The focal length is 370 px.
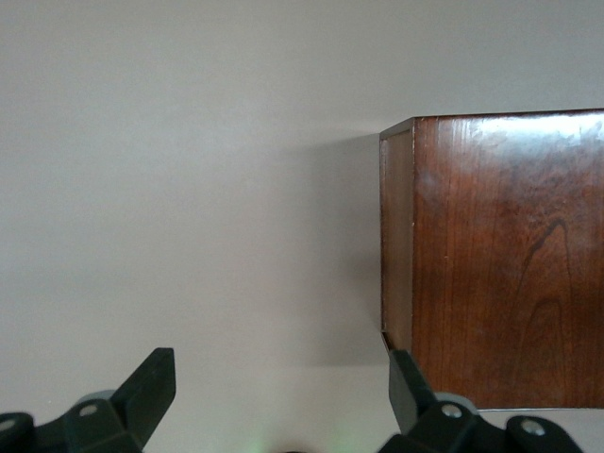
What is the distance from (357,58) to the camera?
569mm

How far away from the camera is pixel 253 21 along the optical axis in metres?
0.565

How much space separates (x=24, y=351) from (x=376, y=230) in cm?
68.7

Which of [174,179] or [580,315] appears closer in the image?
[580,315]

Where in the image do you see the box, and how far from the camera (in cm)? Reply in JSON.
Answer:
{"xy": [501, 254], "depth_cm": 40.0}

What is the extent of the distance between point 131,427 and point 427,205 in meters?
0.344

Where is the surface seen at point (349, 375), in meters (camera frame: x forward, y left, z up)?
(0.663, -0.081, -0.263)

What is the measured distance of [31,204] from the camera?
2.065 feet

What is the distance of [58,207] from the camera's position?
24.76 inches

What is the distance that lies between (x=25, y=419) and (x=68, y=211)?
62.6 centimetres

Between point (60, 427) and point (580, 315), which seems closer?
point (60, 427)

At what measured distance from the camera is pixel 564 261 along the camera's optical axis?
39.9 cm

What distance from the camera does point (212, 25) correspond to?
569 millimetres

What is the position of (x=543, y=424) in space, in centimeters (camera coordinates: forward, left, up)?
(10.1, -6.6, -5.4)

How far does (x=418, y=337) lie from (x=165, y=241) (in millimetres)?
441

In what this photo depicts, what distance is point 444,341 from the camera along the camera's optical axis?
16.54 inches

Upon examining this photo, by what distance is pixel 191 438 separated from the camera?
0.700 m

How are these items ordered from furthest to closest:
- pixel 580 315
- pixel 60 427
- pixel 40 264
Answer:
1. pixel 40 264
2. pixel 580 315
3. pixel 60 427
